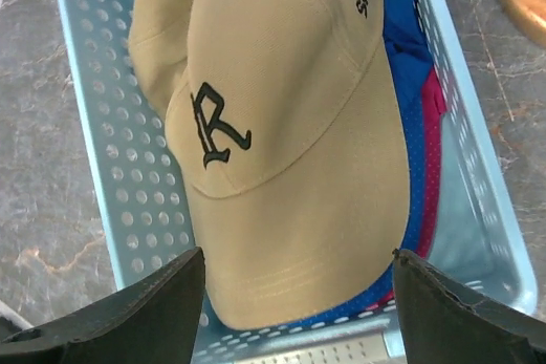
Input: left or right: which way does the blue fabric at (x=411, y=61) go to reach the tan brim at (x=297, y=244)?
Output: Left
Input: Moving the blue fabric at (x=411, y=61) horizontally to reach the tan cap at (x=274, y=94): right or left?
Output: Left
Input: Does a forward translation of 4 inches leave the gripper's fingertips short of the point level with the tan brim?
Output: No
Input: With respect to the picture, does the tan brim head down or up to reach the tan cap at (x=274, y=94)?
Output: Up
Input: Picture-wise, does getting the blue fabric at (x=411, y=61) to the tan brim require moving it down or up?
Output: Down
